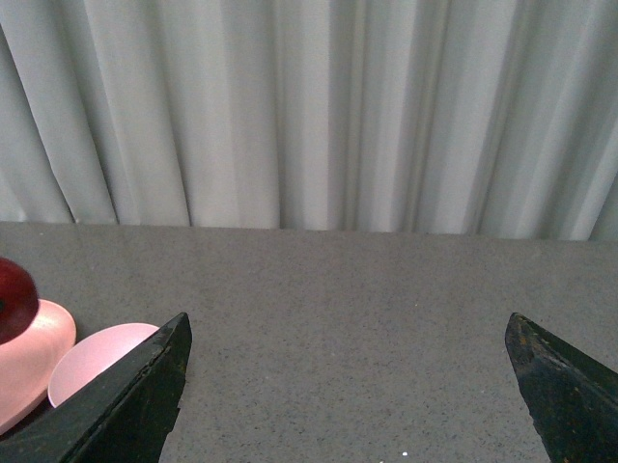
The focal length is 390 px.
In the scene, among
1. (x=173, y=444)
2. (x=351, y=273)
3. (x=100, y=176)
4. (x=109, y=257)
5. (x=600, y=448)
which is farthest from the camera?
(x=100, y=176)

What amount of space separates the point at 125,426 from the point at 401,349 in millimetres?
441

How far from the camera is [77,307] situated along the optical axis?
1.787 ft

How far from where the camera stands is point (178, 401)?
9.2 cm

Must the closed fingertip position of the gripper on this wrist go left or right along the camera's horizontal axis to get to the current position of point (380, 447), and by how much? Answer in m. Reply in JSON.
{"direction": "right", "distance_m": 0.061}

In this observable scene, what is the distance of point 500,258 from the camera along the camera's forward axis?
65.1 centimetres

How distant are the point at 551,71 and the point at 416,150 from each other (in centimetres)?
23.2

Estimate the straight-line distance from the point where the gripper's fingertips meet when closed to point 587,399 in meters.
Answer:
0.054

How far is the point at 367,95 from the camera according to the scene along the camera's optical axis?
2.093 ft

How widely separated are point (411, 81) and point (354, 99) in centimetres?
9.6

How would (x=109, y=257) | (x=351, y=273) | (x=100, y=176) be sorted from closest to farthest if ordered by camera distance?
(x=351, y=273) → (x=109, y=257) → (x=100, y=176)

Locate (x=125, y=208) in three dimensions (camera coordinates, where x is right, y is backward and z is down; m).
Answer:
(-0.358, -0.743, -0.053)

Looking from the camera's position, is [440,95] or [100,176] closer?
[440,95]

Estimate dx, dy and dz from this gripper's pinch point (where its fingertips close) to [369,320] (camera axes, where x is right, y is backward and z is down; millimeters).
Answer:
(73, -418, 91)

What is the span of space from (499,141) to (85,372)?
71.0cm

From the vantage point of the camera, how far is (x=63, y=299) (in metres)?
0.559

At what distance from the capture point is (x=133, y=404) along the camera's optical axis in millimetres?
73

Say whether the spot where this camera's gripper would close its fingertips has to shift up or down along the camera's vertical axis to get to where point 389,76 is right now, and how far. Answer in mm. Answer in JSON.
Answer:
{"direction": "up", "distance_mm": 275}

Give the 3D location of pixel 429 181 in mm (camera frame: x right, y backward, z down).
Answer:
(223, -716, -101)

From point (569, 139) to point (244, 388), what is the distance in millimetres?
645

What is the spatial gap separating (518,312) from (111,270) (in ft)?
2.033

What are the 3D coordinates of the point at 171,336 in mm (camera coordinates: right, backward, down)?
(-31, -86, 23)

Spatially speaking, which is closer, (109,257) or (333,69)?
(333,69)

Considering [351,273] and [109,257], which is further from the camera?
[109,257]

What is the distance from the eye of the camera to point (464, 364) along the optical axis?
45.4 cm

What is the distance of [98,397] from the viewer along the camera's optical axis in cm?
6.8

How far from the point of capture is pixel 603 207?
693 millimetres
